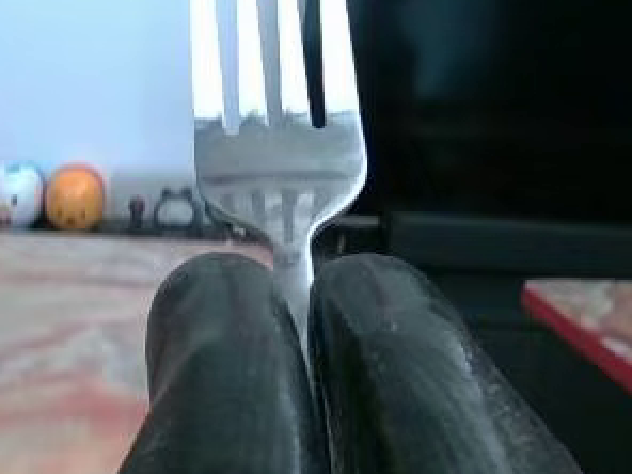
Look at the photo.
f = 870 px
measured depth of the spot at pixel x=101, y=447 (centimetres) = 44.8
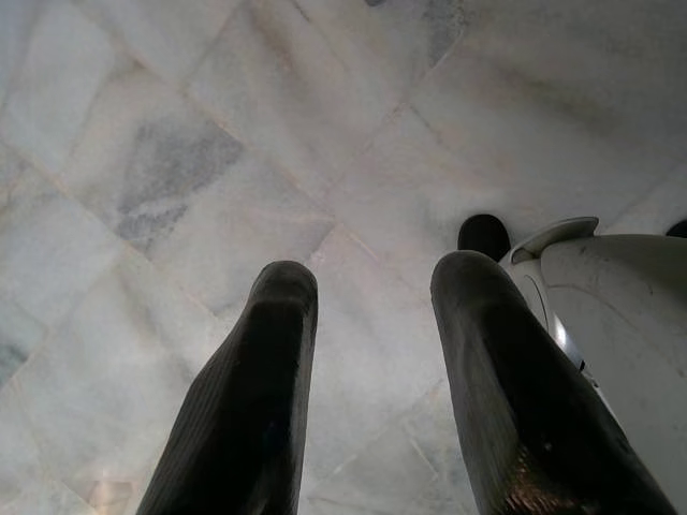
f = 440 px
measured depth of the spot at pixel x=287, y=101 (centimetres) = 64.4
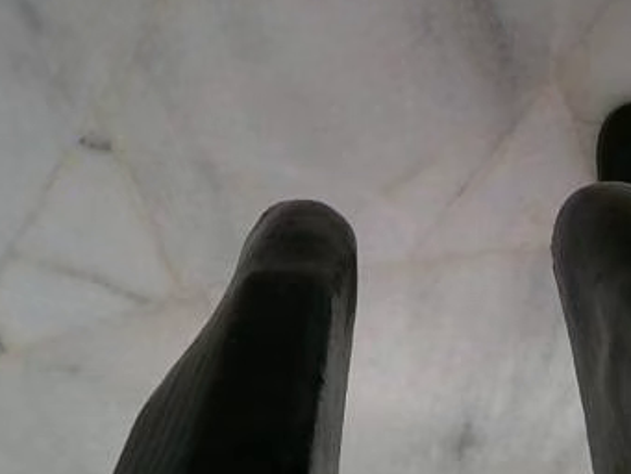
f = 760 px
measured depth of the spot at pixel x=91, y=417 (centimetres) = 76.7
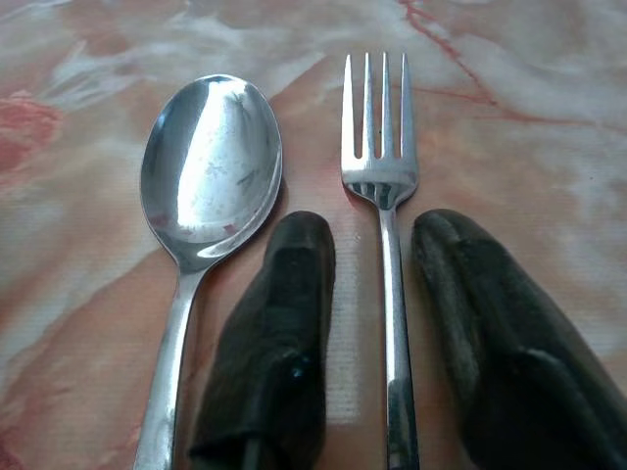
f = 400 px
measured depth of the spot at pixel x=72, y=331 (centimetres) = 10.3
